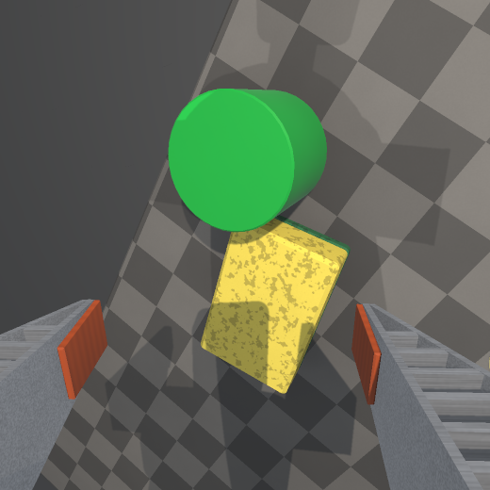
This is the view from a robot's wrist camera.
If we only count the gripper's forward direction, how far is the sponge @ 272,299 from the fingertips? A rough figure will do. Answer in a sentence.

For the fingertips to be even with the sponge @ 272,299, the arm must advance 9cm.

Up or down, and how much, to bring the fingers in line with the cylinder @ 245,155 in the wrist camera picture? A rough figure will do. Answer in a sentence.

In the end effector frame, the vertical misalignment between the approach axis and the cylinder @ 245,155 is 3cm up.

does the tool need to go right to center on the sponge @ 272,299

yes

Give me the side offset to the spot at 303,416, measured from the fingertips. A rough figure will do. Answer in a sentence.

The TCP must translate sideways to align with the spot at 303,416, by 3cm right.

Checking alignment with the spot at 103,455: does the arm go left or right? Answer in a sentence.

To center on the spot at 103,455, the arm must translate left.

